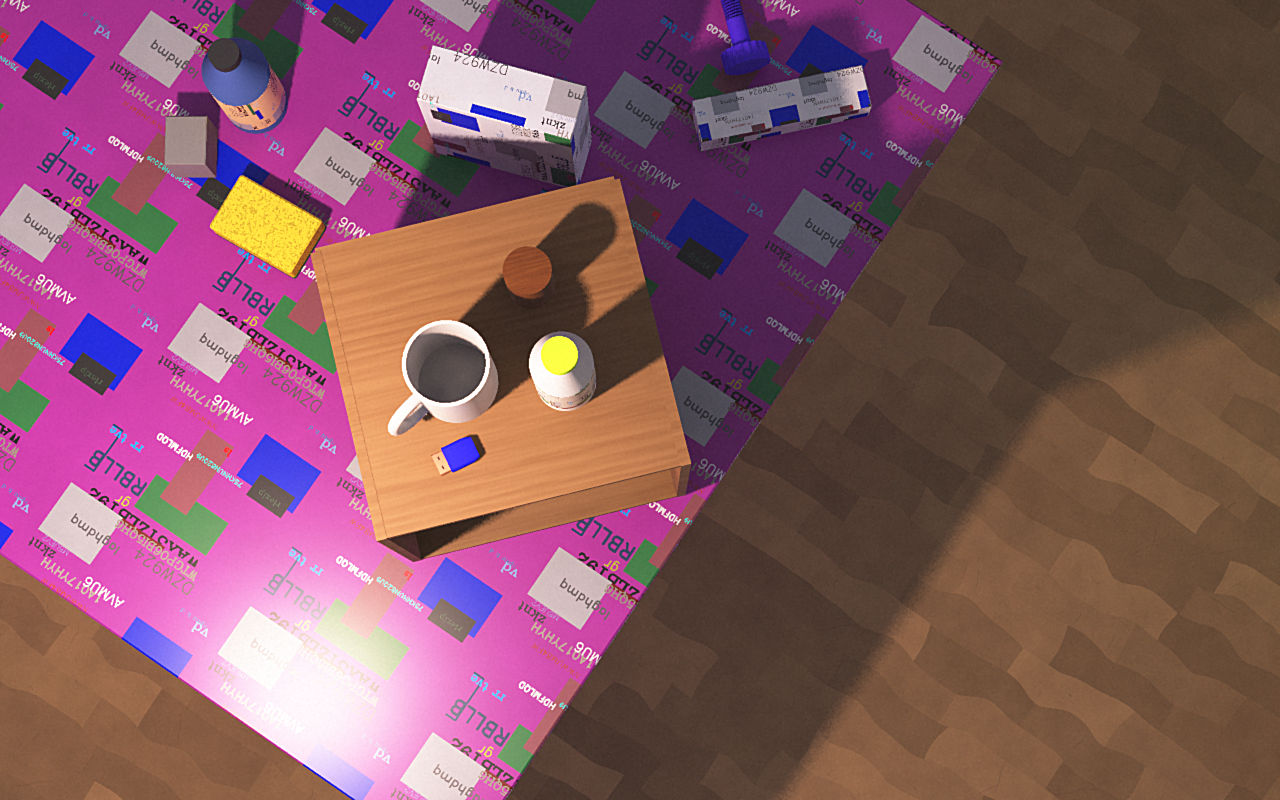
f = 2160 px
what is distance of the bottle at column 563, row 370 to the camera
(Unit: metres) roughly 1.74 metres
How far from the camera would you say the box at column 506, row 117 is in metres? roughly 2.02 metres
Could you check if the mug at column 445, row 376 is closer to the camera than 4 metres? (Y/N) Y
